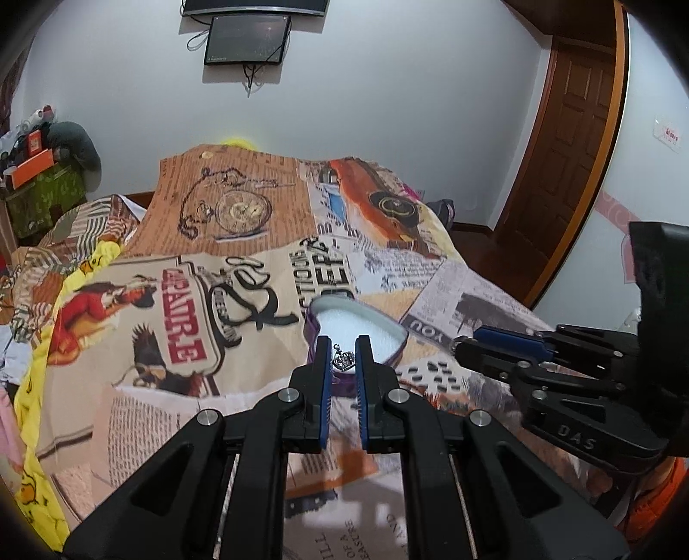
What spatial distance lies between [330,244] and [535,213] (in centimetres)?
190.3

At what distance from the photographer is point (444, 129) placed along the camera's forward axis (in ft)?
4.792

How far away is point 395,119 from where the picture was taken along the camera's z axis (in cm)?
135.8

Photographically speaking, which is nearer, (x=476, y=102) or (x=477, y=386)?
(x=477, y=386)

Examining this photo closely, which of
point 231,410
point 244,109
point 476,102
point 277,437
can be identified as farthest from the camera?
point 476,102

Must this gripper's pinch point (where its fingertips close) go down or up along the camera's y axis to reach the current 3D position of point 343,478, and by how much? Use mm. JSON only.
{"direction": "down", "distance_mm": 104}

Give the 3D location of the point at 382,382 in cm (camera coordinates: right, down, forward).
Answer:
(1.3, 3.7, 8.9)

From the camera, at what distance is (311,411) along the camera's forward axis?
0.247 ft

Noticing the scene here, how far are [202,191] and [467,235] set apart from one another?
80.19 inches

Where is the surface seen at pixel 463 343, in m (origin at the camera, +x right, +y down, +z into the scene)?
(0.072, 0.040, 0.148)

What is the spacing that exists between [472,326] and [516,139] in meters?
2.136

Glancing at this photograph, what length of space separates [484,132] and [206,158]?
1.839 metres

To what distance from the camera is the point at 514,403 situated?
0.198m

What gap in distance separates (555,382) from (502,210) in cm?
230.9

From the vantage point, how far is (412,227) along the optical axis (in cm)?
71.6

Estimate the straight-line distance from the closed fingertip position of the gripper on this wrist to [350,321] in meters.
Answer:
0.127

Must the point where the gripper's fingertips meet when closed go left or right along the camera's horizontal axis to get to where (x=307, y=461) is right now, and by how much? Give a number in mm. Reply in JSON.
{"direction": "left", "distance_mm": 26}

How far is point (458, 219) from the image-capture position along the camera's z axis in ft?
6.631

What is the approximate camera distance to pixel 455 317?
32.5 cm

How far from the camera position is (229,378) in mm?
208

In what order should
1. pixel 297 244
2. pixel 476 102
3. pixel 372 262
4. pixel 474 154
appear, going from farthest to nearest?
1. pixel 474 154
2. pixel 476 102
3. pixel 297 244
4. pixel 372 262

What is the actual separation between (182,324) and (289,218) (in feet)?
1.183

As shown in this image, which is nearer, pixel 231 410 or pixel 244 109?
pixel 231 410

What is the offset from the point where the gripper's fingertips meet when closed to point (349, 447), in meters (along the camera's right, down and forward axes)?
(0.003, 0.090, 0.036)

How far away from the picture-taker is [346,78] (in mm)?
1132

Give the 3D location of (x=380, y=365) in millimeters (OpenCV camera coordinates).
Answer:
(14, 34, 98)

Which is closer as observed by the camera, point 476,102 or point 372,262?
point 372,262
